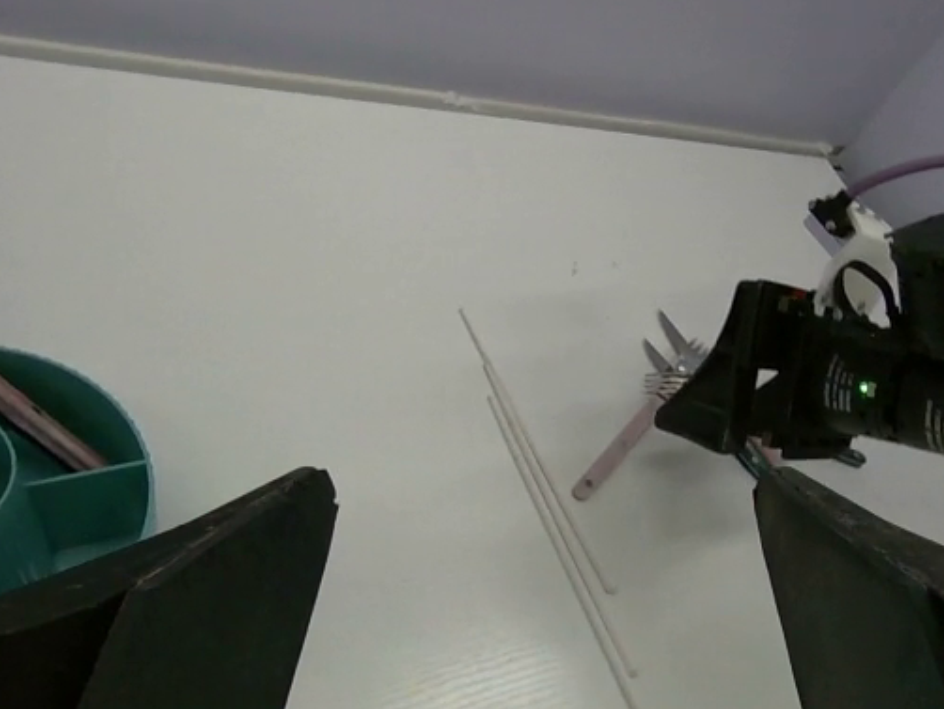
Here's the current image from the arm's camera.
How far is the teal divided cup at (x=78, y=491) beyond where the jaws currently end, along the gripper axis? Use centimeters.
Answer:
7.6 cm.
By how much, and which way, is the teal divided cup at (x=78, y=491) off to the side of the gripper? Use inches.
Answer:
7.6 in left.
